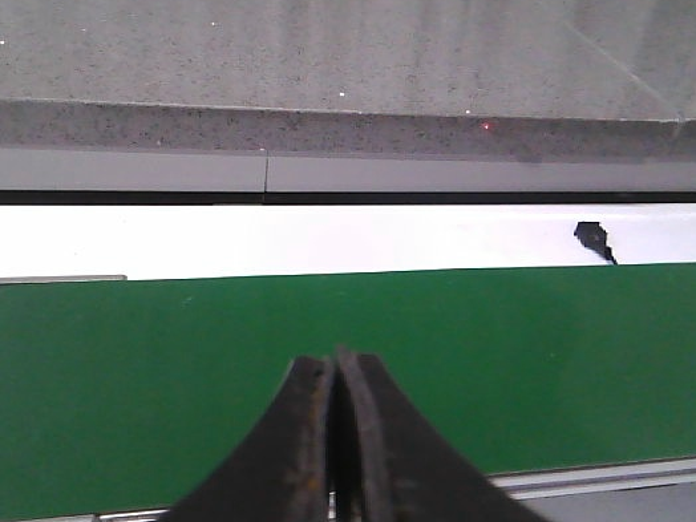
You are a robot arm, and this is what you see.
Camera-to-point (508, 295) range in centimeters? 42.4 cm
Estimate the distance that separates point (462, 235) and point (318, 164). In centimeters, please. 14.6 cm
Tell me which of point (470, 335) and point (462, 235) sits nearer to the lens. point (470, 335)
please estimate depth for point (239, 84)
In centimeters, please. 56.7 cm
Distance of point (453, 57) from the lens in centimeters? 67.8 cm
